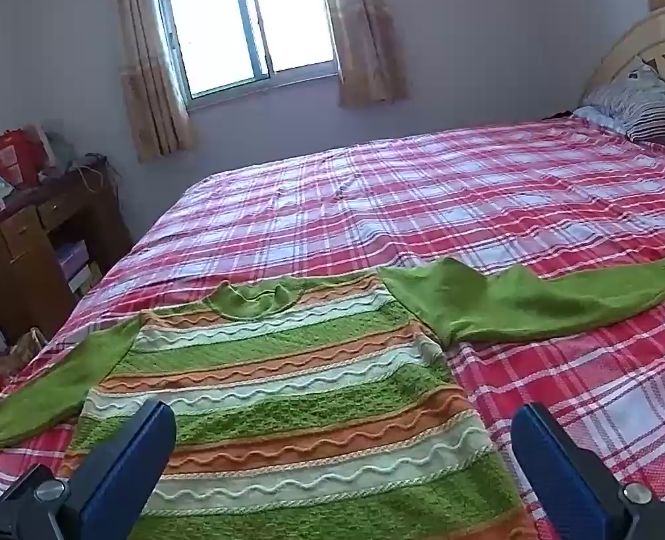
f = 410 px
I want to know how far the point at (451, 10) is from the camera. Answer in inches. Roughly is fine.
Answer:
Approximately 78 in.
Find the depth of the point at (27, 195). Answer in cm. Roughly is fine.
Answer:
It's 149 cm away.
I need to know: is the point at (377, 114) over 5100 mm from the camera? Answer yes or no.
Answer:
no
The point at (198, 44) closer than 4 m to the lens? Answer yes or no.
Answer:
yes
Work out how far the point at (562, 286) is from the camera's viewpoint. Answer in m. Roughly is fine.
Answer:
Roughly 0.45 m.
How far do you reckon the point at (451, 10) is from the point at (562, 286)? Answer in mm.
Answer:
Around 2222 mm, point to point.
